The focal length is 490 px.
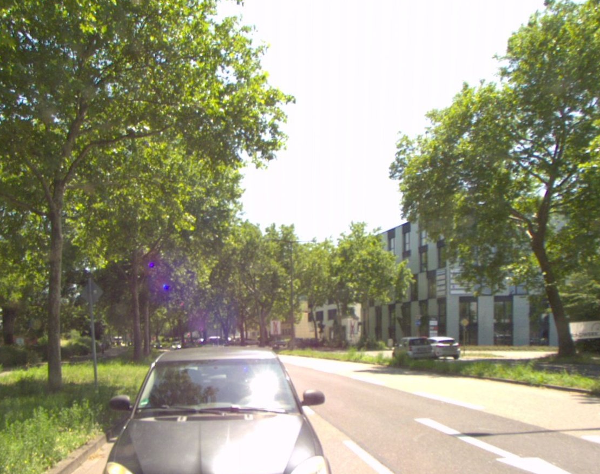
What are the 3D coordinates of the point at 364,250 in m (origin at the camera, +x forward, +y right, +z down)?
(62.10, 7.24, 1.87)

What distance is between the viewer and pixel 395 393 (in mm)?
13996

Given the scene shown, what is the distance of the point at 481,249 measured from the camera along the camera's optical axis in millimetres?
34253

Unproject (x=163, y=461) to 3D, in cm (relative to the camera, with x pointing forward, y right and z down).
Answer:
(286, -87, 142)

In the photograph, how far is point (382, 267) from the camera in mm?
58764

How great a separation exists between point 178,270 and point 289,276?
21.5 meters

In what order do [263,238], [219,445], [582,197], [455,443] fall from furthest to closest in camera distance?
[263,238], [582,197], [455,443], [219,445]

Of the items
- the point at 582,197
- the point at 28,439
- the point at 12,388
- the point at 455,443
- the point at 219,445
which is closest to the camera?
the point at 219,445

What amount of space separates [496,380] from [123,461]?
51.3 ft

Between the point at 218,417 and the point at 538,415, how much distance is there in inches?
320

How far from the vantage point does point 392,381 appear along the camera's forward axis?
1775cm

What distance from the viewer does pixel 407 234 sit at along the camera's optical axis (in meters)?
77.4

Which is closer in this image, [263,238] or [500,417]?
[500,417]

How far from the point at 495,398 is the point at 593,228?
671 inches

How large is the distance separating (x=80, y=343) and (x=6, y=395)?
138ft

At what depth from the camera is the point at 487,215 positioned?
29.9 meters

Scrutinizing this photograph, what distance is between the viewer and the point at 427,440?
776cm

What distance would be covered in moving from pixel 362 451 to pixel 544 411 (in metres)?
5.57

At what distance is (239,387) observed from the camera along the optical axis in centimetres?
461

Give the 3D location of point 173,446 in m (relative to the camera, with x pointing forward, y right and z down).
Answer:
(3.19, -0.90, 1.46)

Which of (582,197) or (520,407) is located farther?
(582,197)

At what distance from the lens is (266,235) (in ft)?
172

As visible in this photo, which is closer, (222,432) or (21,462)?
(222,432)
